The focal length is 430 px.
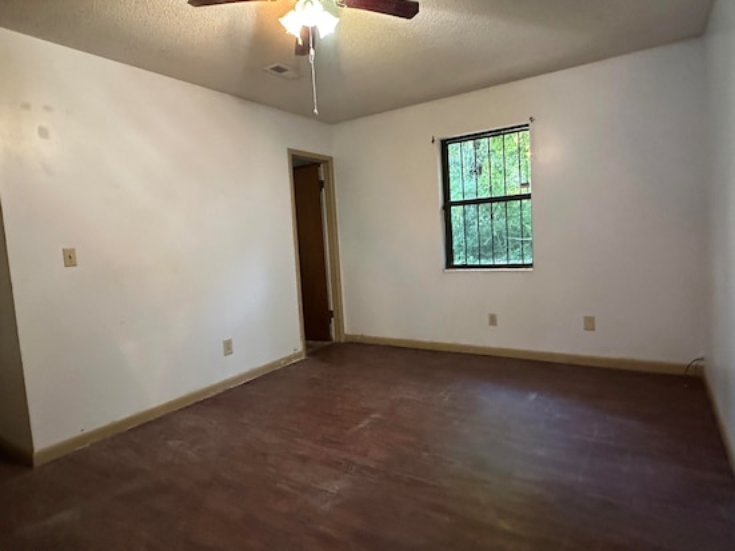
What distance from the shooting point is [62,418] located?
8.28 ft

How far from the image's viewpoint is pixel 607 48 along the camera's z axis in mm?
3080

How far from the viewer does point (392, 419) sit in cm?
277

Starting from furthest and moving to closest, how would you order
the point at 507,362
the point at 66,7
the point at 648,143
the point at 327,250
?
the point at 327,250
the point at 507,362
the point at 648,143
the point at 66,7

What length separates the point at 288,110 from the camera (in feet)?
13.4

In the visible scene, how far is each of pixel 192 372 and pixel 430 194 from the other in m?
2.67

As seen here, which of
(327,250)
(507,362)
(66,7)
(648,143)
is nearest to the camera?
(66,7)

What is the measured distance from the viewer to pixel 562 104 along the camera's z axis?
11.5 ft

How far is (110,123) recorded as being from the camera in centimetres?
278

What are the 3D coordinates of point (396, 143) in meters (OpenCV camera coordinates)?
(0.30, -1.35, 4.36)

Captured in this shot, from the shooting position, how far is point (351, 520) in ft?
5.90

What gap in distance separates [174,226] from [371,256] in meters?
2.13

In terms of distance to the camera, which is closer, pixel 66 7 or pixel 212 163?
pixel 66 7

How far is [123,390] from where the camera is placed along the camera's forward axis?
284 cm

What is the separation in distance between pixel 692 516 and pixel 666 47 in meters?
3.04

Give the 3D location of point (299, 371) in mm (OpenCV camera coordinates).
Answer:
(-621, 875, 3903)

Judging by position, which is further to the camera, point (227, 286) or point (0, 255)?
point (227, 286)

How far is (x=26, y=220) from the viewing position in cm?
238

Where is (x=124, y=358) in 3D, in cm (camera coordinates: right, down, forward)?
(-163, 55, 285)

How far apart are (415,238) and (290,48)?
2183 millimetres

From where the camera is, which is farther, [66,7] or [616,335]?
[616,335]

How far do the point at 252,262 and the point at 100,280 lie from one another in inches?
50.9

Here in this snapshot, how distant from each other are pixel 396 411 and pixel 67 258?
2277 mm
